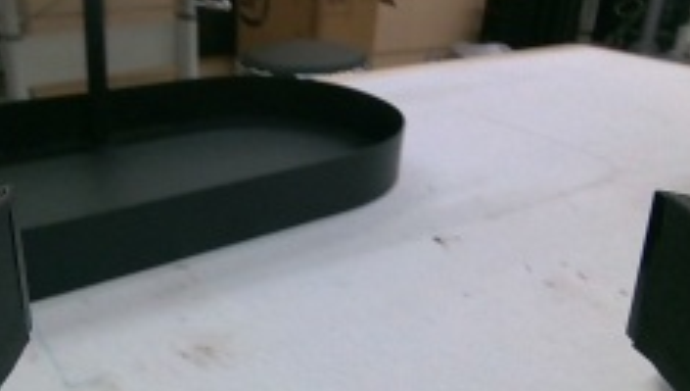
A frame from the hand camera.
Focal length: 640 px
From the lens, the tray near (x=230, y=195) is about 26.0 cm away.
The z-distance from the camera to point (x=303, y=224) is 29.5 cm.
In camera coordinates, point (x=77, y=310) has a depth of 22.0 cm.
The distance from the tray near (x=230, y=195) to point (x=632, y=136) is 31.0 cm.
Ranking point (x=632, y=136) and point (x=121, y=13) by depth, the farther comes out as point (x=121, y=13).
